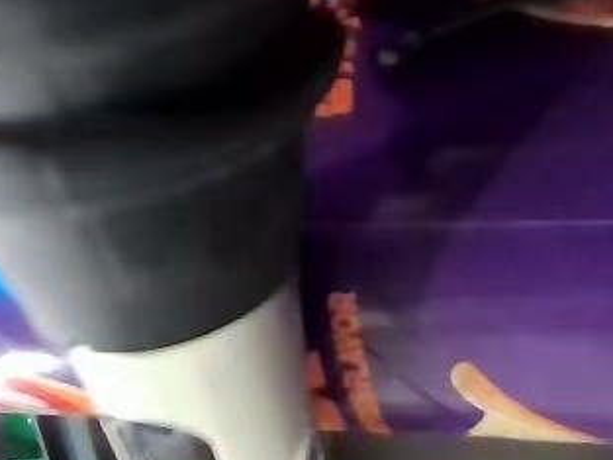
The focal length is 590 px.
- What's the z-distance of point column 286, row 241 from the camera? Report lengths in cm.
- 7.0 cm.
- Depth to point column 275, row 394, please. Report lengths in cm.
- 7.8 cm.
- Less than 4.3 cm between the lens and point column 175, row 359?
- No.
